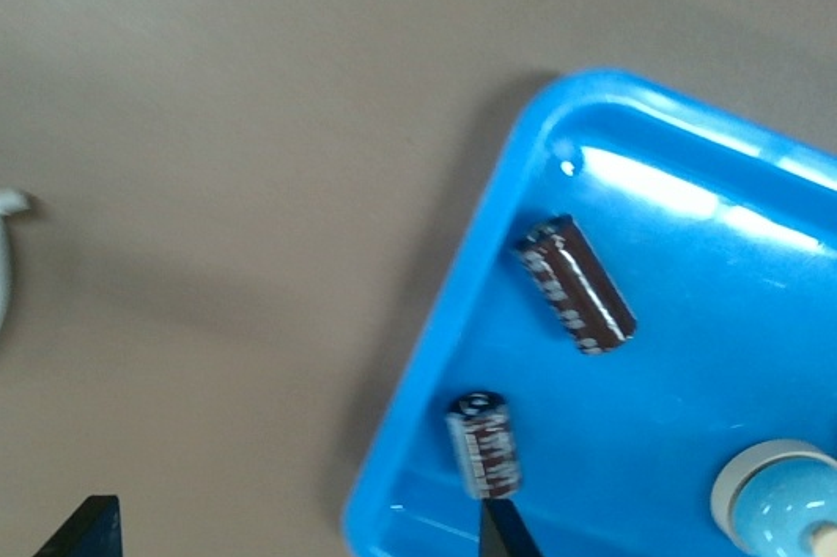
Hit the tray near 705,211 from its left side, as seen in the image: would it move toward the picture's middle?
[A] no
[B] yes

[A] no

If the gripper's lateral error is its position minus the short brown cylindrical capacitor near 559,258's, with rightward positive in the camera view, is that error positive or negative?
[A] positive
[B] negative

[B] negative

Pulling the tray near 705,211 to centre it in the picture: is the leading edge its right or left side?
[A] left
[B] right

[A] left

